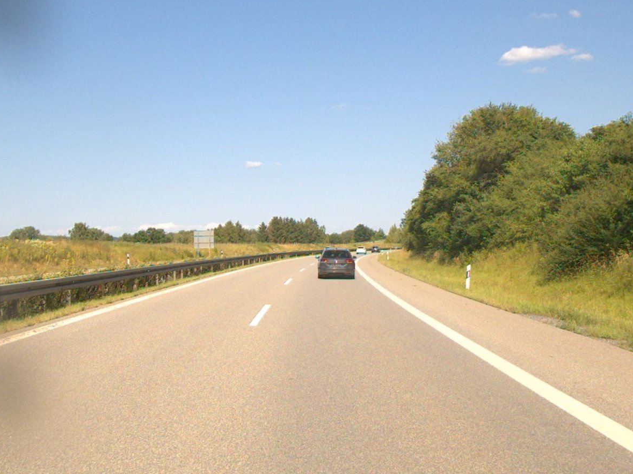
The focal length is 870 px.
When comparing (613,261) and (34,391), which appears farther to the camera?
(613,261)

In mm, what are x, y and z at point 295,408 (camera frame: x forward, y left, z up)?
(8236, 199, -1557)

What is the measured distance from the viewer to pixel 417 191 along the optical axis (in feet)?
262

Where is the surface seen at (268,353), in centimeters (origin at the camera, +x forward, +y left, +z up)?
(1233, 68, -157)

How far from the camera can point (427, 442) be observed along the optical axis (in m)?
6.81

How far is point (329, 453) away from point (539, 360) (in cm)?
633

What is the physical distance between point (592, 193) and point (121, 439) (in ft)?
98.5

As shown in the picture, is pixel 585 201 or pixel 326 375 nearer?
pixel 326 375

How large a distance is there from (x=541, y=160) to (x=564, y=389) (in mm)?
37098

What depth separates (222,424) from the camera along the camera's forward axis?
24.2 feet

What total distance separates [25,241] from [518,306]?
61.9 meters

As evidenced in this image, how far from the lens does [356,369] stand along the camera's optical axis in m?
10.8

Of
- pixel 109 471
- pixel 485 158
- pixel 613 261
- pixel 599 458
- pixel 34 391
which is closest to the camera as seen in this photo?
pixel 109 471

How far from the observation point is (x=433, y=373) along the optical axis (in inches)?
415

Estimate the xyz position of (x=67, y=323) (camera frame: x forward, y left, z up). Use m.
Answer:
(16.35, 4.69, -1.56)

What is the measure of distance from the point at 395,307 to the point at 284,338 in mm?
8235

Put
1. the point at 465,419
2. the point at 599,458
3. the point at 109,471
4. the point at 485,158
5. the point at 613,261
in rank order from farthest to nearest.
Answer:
the point at 485,158, the point at 613,261, the point at 465,419, the point at 599,458, the point at 109,471

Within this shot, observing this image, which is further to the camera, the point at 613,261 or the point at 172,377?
the point at 613,261

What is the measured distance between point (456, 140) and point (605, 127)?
91.7 feet

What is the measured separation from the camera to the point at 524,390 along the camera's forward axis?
9.36 metres

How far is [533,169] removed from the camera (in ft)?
154

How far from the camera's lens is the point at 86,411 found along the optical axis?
792cm

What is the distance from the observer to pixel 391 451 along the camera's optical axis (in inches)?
254
